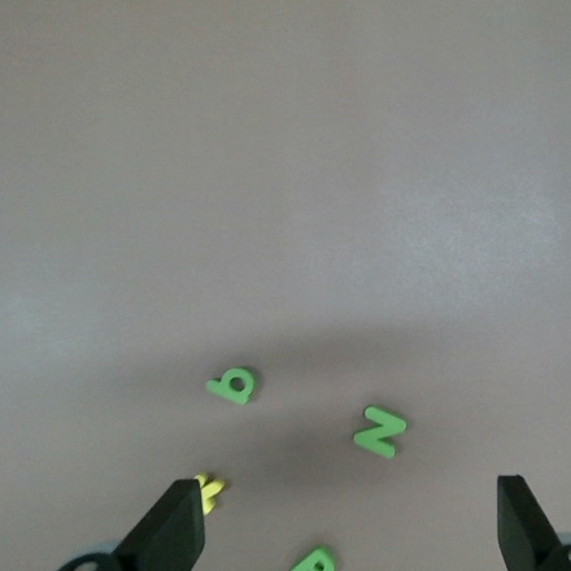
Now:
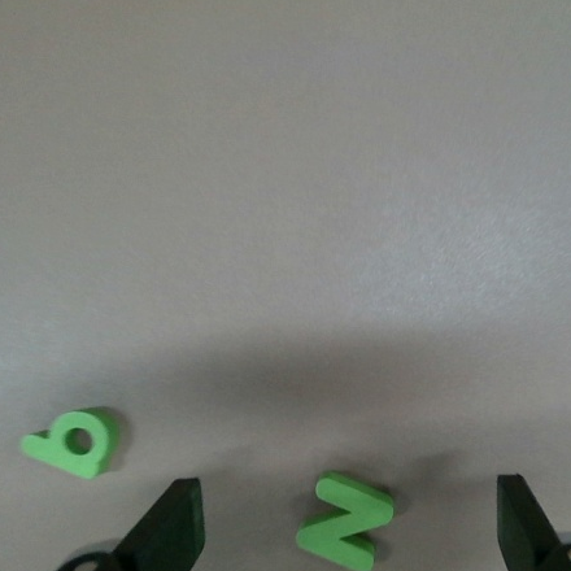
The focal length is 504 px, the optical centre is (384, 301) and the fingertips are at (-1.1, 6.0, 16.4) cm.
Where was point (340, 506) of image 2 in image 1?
[378, 422]
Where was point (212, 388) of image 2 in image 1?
[304, 355]
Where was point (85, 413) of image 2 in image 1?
[240, 369]
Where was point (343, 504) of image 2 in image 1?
[379, 420]
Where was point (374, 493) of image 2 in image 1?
[395, 419]
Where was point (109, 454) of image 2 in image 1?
[253, 392]
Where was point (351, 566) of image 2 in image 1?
[382, 454]
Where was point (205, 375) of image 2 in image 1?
[302, 351]
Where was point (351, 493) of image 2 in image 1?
[384, 415]
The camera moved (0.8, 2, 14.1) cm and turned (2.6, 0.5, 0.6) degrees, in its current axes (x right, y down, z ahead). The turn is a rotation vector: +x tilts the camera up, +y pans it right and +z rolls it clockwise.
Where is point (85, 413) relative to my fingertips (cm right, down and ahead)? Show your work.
Match in image 1: (240, 369)
Lens distortion: small
Without the rotation = (240, 369) rotated by (-2.6, -0.5, -0.6) degrees = (235, 394)
Parallax in x = 235 − 85 = 150 px
Pixels from centre = 235 − 384 = -149 px
Depth = (focal length × move right − pixels from centre × move ahead) ÷ parallax = (504 × 0.8 − (-149) × 14.1) ÷ 150 = (403.2 − (-2100.9)) ÷ 150 = 2504.1 ÷ 150 = 16.7 cm
Right of the camera ≈ -10.1 cm
Down from the camera ≈ 3.7 cm
Offset = (right, down, depth) − fingertips = (-10.1, 3.7, 16.7) − (-1.1, 6.0, 16.4) = (-9.0, -2.3, 0.3) cm
Between the fingers? no
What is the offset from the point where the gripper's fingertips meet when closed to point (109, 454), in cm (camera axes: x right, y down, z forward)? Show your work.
Match in image 1: (253, 392)
Lens distortion: small
Without the rotation = (253, 392) rotated by (-2.6, -0.5, -0.6) degrees = (248, 417)
Parallax in x = 248 − 109 = 139 px
Pixels from centre = 248 − 384 = -136 px
Depth = (focal length × move right − pixels from centre × move ahead) ÷ parallax = (504 × 0.8 − (-136) × 14.1) ÷ 139 = (403.2 − (-1917.6)) ÷ 139 = 2320.8 ÷ 139 = 16.7 cm
Right of the camera = (x − centre x) × depth ÷ focal length = (109 − 384) × 16.7 ÷ 504 = -9.1 cm
Down from the camera = (y − centre y) × depth ÷ focal length = (454 − 301) × 16.7 ÷ 504 = 5.1 cm
Offset = (right, down, depth) − fingertips = (-9.1, 5.1, 16.7) − (-1.1, 6.0, 16.4) = (-8.0, -0.9, 0.3) cm
Between the fingers? no
